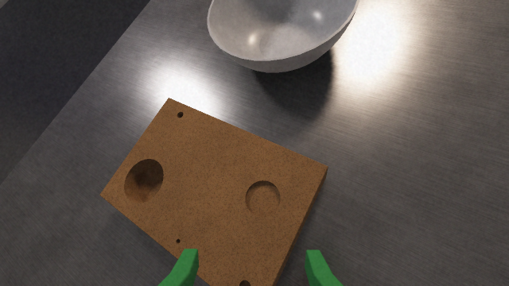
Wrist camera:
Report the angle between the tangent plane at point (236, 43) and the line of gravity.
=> 42 deg
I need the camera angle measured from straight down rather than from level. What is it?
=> 26 deg
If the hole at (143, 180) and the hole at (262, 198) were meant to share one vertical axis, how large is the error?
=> 13.9 cm
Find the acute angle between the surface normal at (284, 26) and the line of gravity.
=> 1 deg
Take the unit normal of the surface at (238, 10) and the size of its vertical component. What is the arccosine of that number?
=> 57 deg
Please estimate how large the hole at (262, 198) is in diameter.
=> 3.4 cm
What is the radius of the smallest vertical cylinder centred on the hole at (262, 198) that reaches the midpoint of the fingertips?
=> 4.5 cm
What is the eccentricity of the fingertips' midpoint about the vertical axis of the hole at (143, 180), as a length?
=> 16.1 cm
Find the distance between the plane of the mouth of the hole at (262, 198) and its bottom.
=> 0.4 cm
